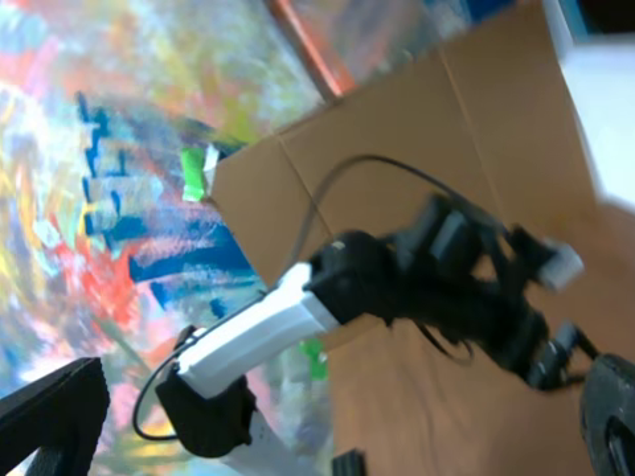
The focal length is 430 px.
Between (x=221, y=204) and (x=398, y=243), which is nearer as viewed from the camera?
(x=398, y=243)

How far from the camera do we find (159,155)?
0.970 m

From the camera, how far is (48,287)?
109.8 centimetres

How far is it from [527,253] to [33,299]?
118.7cm

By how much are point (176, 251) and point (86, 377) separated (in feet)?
3.372

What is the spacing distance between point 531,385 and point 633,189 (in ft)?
2.443

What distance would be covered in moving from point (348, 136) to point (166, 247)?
52.3cm

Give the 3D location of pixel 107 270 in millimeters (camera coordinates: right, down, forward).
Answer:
(-537, 83, 1083)

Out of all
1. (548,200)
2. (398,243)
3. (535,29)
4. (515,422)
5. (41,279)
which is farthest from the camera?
(41,279)

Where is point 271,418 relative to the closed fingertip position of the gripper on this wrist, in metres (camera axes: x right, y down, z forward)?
(-0.136, 0.508, 1.192)

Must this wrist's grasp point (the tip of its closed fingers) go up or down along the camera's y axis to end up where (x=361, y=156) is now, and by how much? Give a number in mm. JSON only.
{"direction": "up", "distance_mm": 216}

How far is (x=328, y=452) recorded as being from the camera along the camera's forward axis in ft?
4.365

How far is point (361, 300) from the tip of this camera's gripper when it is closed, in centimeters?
29.3

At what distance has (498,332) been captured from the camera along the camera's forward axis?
0.404 metres

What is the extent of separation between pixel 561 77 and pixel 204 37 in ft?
2.462

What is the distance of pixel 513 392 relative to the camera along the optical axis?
2.516 ft

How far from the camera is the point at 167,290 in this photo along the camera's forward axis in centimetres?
111.0

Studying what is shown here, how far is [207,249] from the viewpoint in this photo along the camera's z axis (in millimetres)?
1066

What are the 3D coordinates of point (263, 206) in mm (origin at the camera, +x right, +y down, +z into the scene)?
(-126, -73, 1007)

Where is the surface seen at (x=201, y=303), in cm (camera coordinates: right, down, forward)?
(-30.6, 17.3, 112.7)

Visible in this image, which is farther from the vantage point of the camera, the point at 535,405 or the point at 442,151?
the point at 442,151

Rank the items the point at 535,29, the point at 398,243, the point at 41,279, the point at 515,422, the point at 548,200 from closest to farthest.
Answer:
the point at 398,243, the point at 515,422, the point at 535,29, the point at 548,200, the point at 41,279

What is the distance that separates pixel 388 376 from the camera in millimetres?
971

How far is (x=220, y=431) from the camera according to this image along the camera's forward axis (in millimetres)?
460

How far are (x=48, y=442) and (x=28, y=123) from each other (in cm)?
108.3

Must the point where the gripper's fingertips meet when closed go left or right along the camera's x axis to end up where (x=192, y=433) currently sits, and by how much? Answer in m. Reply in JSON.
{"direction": "left", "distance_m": 0.131}

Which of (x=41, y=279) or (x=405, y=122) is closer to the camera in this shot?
(x=405, y=122)
